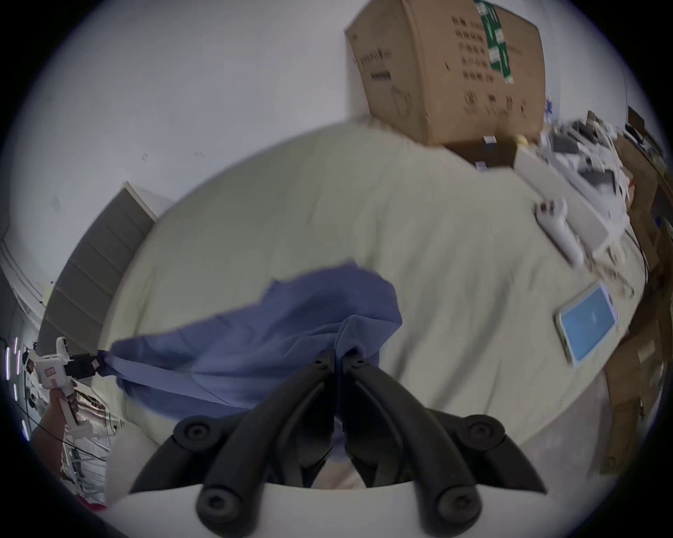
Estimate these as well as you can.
### How far is the surface at (376, 118) from me, looking through this camera? (Unit: centimetres)
72.6 centimeters

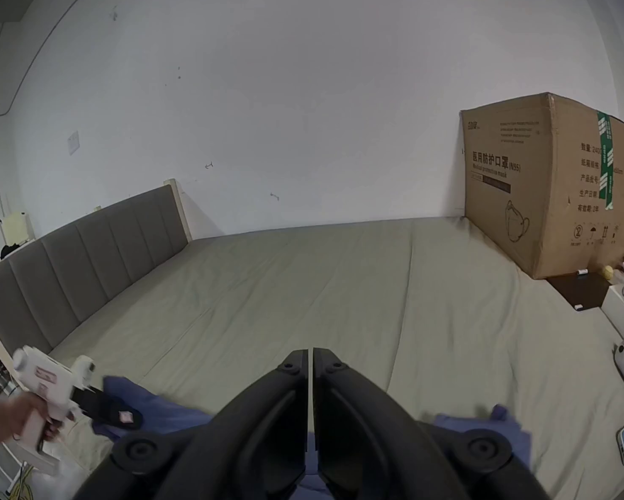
### How far is the surface at (157, 304) from me, looking through this camera? (Unit: centimetres)
67.8 centimeters

